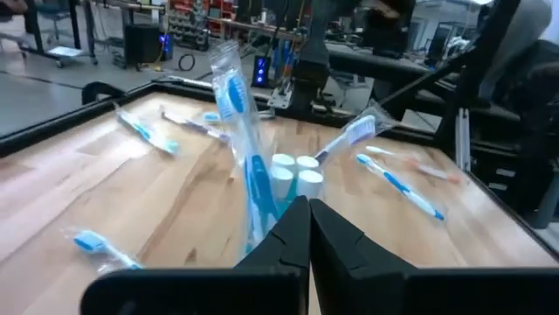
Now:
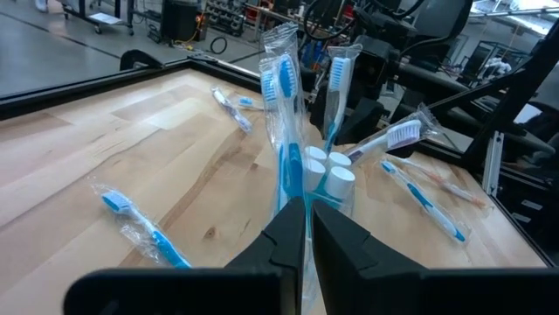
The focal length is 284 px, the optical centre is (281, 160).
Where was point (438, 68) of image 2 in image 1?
[402, 55]
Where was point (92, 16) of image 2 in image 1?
[51, 51]
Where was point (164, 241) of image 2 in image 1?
hidden
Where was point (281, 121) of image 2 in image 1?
[241, 135]
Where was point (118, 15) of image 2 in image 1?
[78, 46]
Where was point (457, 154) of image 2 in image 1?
[429, 135]
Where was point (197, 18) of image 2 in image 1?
[161, 39]
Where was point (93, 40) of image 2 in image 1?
[57, 76]
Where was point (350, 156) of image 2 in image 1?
[317, 157]
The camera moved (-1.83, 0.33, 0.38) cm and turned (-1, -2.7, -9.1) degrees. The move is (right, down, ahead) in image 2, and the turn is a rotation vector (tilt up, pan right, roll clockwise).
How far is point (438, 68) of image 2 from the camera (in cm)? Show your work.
Match in image 1: (402, 55)
Lens distortion: small
Corrected for the turn = (402, 55) rotated by (1, 2.7, 9.1) degrees = (435, 69)
Parallax in x = 435 - 438 = -3 px, too small to triangulate
Depth by eye ≈ 118.3 cm
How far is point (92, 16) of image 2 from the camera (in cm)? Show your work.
Match in image 1: (51, 51)
Lens distortion: small
Corrected for the turn = (51, 51) rotated by (1, 2.7, 9.1) degrees = (90, 16)
Parallax in x = 90 - 92 = -2 px, too small to triangulate
Depth by eye ≈ 393.5 cm
